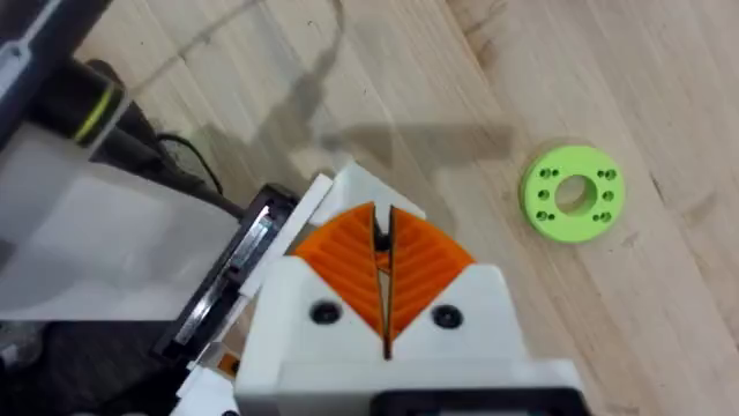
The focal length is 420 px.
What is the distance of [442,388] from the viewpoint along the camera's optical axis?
92 millimetres

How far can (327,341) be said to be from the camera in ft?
0.35

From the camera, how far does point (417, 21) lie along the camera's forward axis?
36.4 cm

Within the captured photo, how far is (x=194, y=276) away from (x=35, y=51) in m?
0.12

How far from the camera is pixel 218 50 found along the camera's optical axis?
369 millimetres

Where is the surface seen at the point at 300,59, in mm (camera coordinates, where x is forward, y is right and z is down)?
(369, -64, -125)

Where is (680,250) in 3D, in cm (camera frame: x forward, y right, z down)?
(39.2, 28.5, 4.5)

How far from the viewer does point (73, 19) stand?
0.10 metres

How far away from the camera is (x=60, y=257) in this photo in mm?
141

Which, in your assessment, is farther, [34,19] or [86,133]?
[86,133]

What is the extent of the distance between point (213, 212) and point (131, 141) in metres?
0.07

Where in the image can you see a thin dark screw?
(381, 235)

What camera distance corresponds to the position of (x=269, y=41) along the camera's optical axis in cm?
36.8

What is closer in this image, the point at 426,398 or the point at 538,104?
the point at 426,398

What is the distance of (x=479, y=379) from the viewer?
0.09m

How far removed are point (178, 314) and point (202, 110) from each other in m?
0.23

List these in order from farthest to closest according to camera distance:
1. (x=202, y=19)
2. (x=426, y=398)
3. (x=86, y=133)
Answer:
(x=202, y=19) > (x=86, y=133) > (x=426, y=398)

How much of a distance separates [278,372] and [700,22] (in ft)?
1.46
